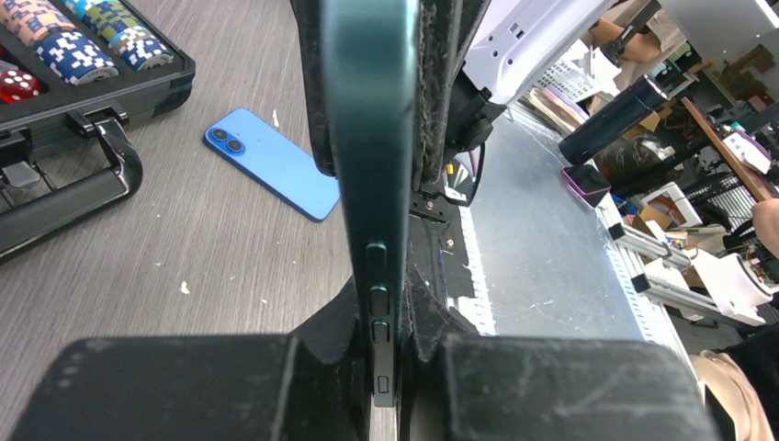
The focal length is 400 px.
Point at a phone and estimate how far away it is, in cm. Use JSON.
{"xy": [242, 137], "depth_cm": 41.3}
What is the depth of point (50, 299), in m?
0.26
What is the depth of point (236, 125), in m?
0.42
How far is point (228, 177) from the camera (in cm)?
38.5
